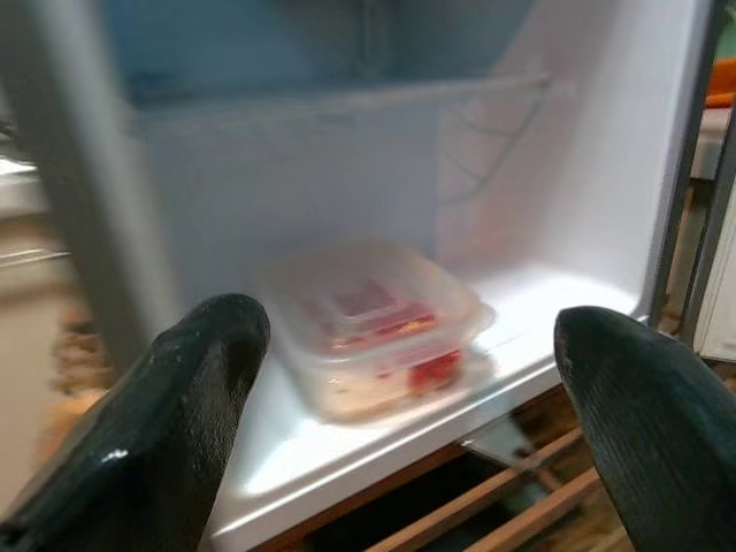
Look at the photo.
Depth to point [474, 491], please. It's roughly 11.8 inches from the lens.
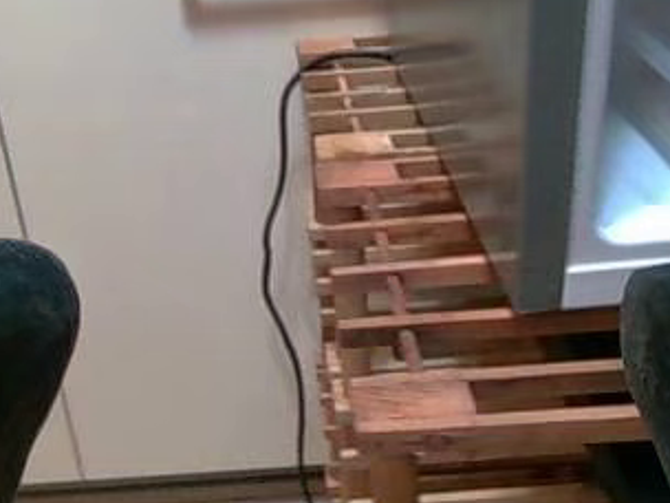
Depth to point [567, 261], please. It's roughly 16.8 inches from the lens.
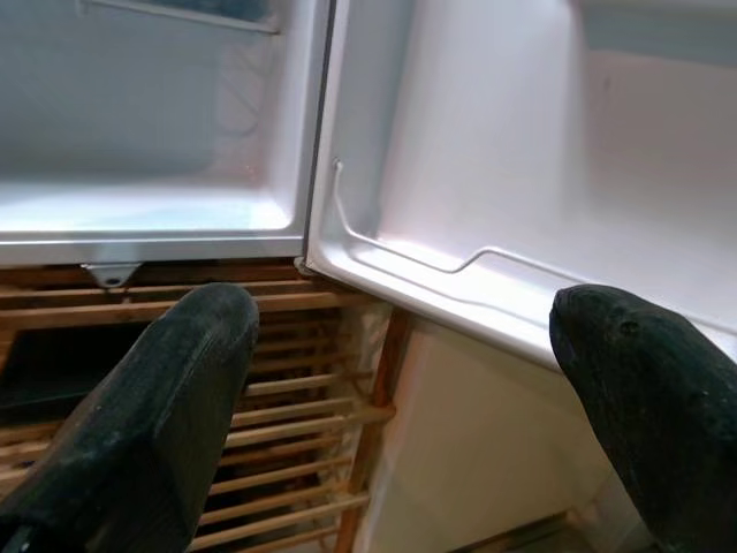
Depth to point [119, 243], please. It's roughly 15.7 inches from the lens.
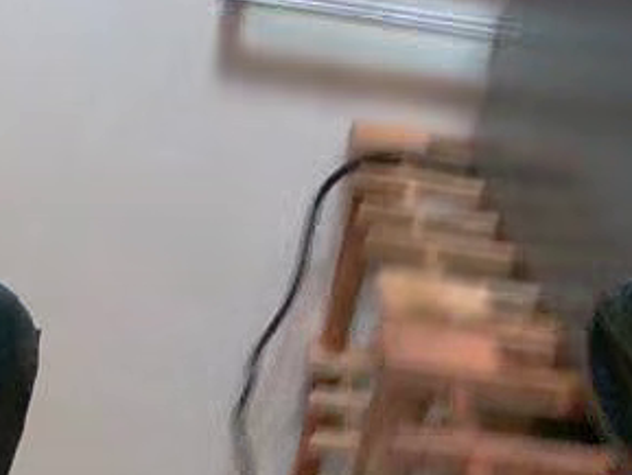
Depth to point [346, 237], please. It's roughly 24.7 inches from the lens.
